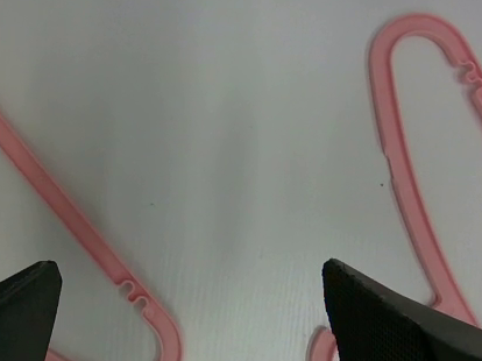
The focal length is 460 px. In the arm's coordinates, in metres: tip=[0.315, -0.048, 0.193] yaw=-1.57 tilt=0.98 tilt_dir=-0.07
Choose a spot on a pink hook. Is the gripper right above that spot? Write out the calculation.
Pink hook: pixel (430, 27)
Going straight down, the gripper lands at: (165, 266)
Gap right in the picture ≈ 0.203 m
Gap up in the picture ≈ 0.183 m
Picture right, in the arm's axes = (cos(yaw), sin(yaw)) = (cos(-1.57), sin(-1.57)) = (0.001, -1.000)
Picture up, in the arm's axes = (-sin(yaw), cos(yaw)) = (1.000, 0.001)
Move = gap right * picture right + gap up * picture up = 0.203 * (0.001, -1.000) + 0.183 * (1.000, 0.001) = (0.183, -0.203) m
Target = tip + move = (0.315, -0.048) + (0.183, -0.203) = (0.498, -0.251) m
Distance to move = sqrt(0.183^2 + (-0.203)^2) = 0.273 m
Lined up (within 0.02 m)? 0.273 >= 0.02, so no
